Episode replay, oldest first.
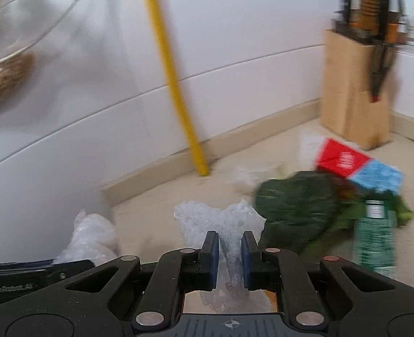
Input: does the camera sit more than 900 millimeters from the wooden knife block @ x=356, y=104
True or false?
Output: False
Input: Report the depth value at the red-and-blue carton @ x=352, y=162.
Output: Estimated at 276 millimeters.
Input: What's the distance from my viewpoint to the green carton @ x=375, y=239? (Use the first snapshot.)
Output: 220 millimeters, roughly.
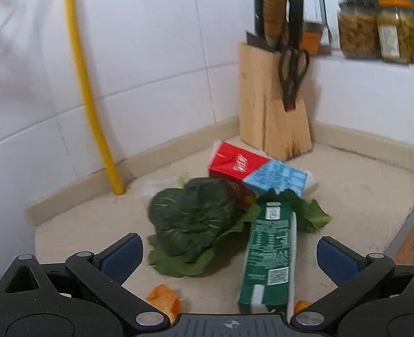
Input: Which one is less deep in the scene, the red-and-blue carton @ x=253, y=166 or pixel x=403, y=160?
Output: The red-and-blue carton @ x=253, y=166 is closer to the camera.
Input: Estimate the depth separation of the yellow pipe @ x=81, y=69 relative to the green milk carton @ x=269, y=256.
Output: The gap is 200 millimeters.
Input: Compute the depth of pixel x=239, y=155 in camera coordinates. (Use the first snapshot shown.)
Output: The camera is 535 millimeters from pixel x=239, y=155.
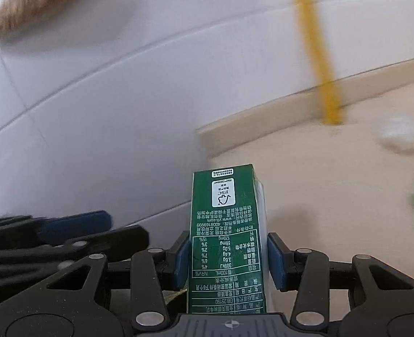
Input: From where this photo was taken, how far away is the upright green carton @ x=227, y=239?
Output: It's roughly 124 millimeters from the lens.
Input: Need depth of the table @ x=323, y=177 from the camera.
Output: Roughly 285 millimeters from the viewpoint.
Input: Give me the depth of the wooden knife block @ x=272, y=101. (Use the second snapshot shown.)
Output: Estimated at 447 millimeters.
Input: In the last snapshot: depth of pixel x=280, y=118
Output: Looks like 375 millimeters.
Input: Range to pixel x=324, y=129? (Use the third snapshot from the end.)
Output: Depth: 541 millimeters.
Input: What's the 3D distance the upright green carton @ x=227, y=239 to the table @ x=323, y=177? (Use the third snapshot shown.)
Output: 203 millimeters
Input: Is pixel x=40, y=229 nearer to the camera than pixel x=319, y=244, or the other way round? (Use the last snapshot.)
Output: Pixel x=40, y=229, I think.
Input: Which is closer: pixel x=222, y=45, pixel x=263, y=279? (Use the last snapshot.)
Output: Pixel x=263, y=279 sits closer.
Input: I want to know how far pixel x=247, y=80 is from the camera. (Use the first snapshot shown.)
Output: I'd estimate 516 millimeters.
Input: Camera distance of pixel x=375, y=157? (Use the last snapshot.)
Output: Maybe 279 millimeters.
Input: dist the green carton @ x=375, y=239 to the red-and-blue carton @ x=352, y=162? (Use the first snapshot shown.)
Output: It's about 94 millimeters.
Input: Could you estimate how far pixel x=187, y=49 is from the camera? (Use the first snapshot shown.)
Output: That's 447 millimeters.
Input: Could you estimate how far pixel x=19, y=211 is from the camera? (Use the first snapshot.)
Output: Looks like 428 millimeters.
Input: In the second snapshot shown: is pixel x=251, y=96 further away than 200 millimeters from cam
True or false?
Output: True
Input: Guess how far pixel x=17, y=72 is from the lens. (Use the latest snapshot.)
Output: Looks like 272 millimeters.
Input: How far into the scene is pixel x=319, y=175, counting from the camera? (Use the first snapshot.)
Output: The camera is 291 millimeters from pixel x=319, y=175.
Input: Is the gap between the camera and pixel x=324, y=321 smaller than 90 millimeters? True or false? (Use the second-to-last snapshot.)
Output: True
